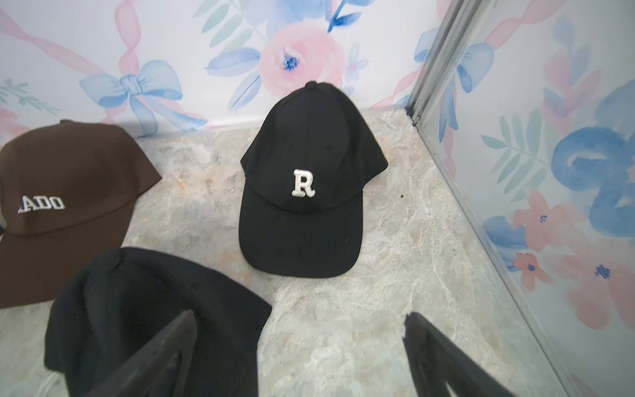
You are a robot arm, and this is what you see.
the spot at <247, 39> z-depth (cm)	33.1
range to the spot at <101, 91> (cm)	35.2
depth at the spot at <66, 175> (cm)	27.0
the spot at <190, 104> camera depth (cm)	39.4
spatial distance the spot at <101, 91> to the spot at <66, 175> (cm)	15.9
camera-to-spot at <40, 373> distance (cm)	23.5
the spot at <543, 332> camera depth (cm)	29.4
